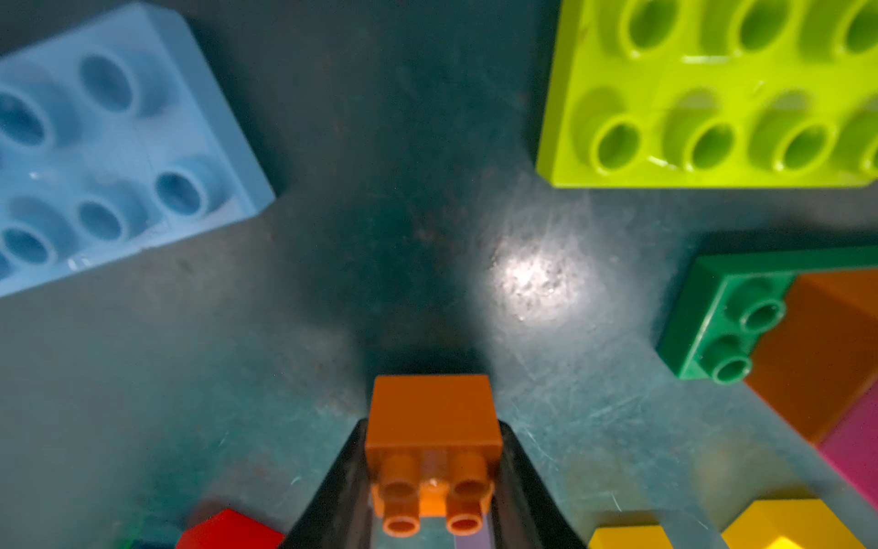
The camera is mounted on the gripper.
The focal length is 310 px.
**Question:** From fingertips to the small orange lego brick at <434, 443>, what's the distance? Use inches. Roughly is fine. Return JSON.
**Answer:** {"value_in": 1}

